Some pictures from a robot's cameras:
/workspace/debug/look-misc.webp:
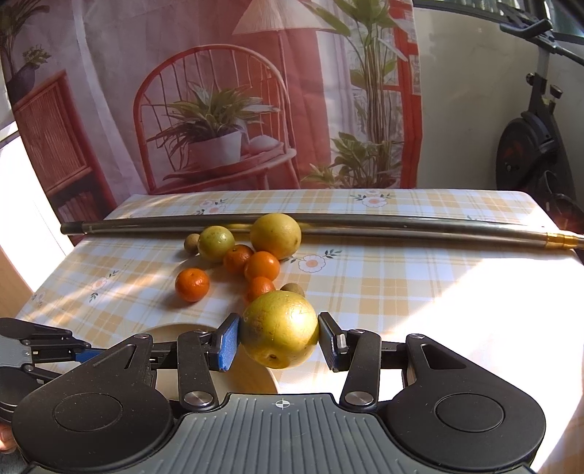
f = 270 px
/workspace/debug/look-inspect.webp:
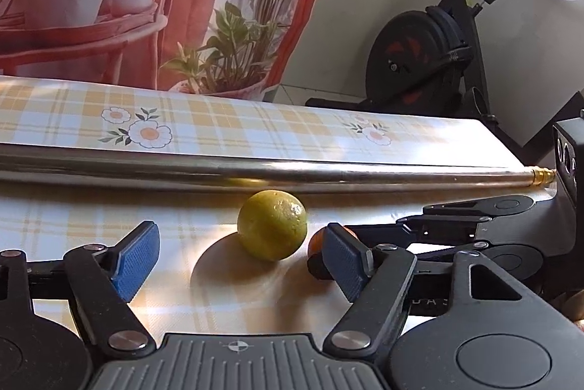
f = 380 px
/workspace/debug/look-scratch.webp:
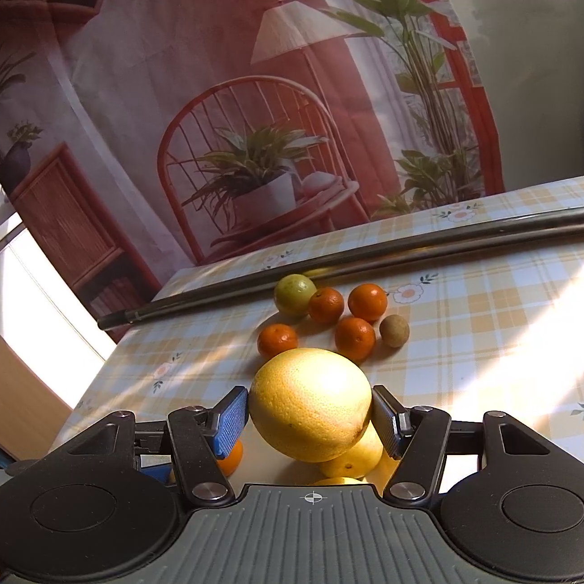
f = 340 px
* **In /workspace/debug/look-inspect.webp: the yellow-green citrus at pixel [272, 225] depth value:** 23.2 centimetres.
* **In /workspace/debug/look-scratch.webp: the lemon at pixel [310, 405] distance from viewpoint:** 12.1 centimetres.
